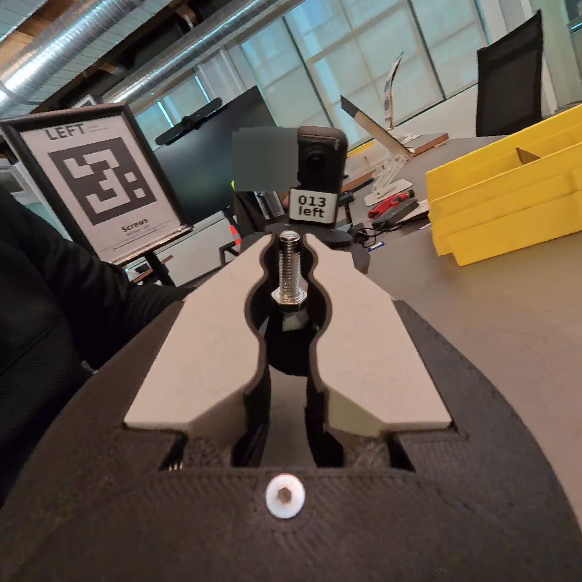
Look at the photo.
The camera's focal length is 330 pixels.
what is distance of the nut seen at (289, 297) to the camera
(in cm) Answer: About 14.6 cm
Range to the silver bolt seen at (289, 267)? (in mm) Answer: About 140 mm
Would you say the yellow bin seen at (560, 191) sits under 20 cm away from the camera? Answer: No
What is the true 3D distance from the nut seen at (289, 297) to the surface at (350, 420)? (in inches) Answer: About 3.2 in
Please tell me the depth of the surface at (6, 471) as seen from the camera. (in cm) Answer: About 24.8 cm
